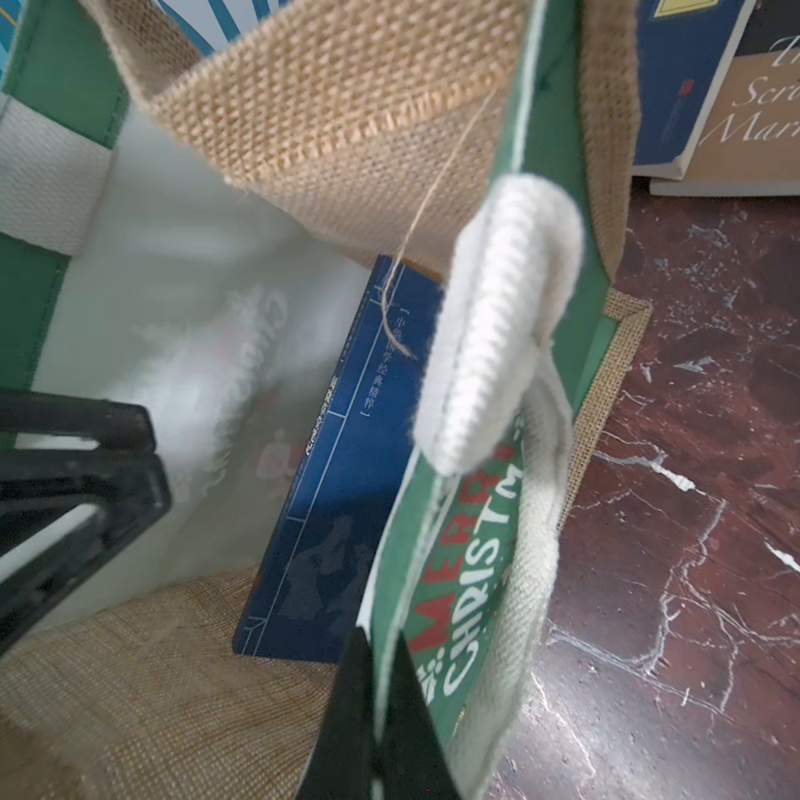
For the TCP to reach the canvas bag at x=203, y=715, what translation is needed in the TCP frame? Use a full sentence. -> In gripper coordinates, the offset from the fingertips to the canvas bag at x=203, y=715 is 0.069 m left, 0.101 m down and 0.045 m forward.
